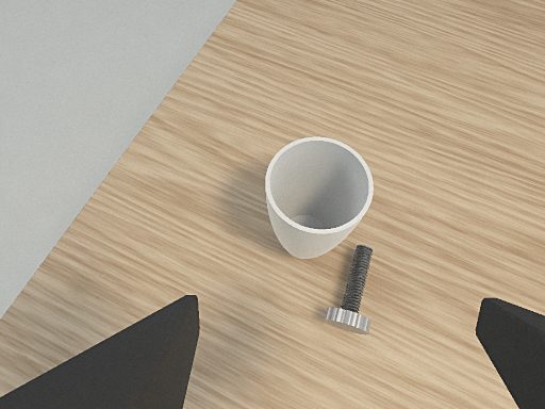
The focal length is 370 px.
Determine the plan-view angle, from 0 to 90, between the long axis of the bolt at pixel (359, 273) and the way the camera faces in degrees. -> 17 deg
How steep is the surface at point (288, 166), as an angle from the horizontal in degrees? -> 87 deg
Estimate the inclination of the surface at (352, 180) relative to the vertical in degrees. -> 3 deg
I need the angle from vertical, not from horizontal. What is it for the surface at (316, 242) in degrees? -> 3 deg
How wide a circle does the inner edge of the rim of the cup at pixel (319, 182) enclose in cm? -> 6.9 cm
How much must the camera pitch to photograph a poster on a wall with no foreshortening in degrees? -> 67 deg
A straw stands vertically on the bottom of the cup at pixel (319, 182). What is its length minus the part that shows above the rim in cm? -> 11.3 cm
